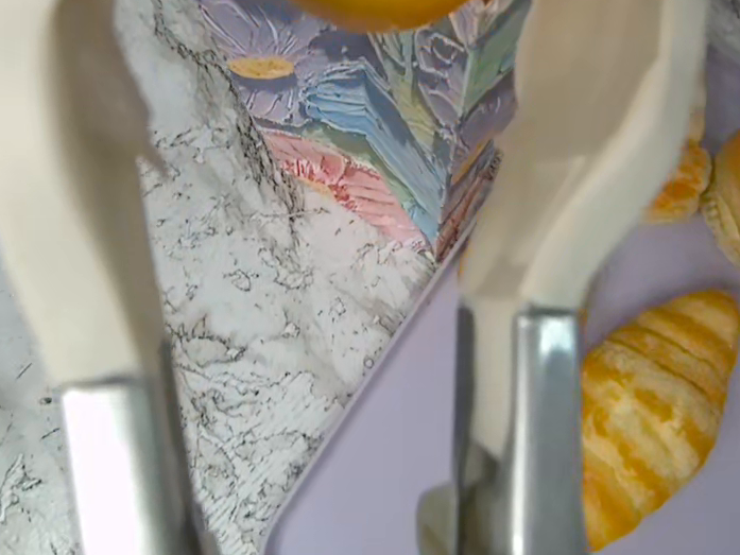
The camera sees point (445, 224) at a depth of 339 millimetres.
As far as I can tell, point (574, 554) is 68 millimetres from the camera.
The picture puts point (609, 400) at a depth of 358 millimetres.
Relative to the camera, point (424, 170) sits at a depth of 287 millimetres.
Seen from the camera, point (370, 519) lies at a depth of 391 millimetres.
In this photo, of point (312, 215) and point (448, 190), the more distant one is point (312, 215).
